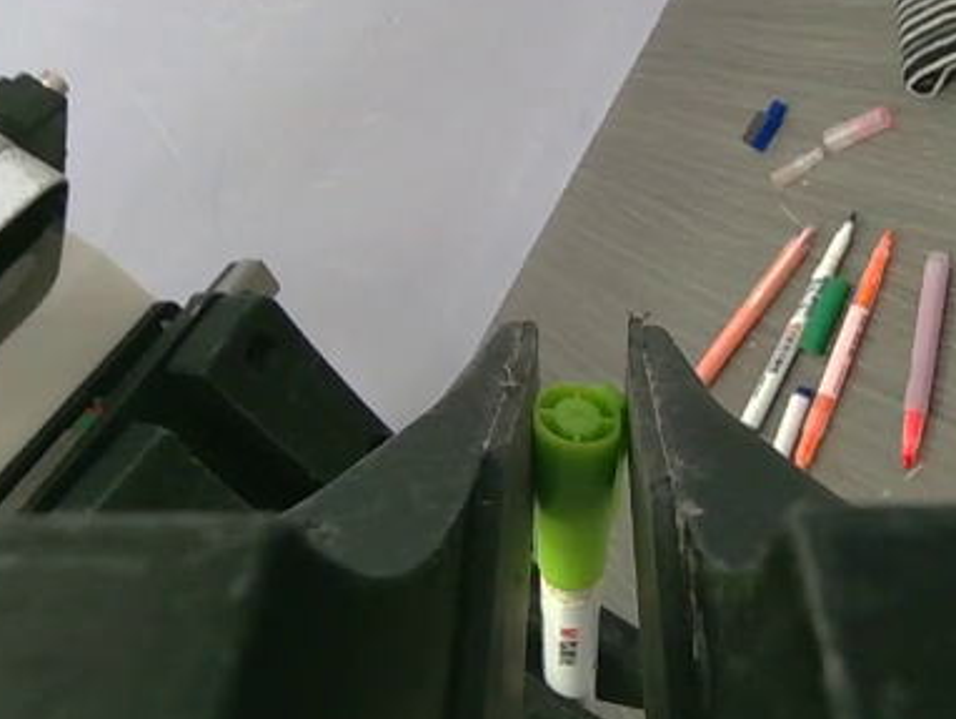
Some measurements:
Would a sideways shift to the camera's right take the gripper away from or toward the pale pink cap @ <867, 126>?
toward

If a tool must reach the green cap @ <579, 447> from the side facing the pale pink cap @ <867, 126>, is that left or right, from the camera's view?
right

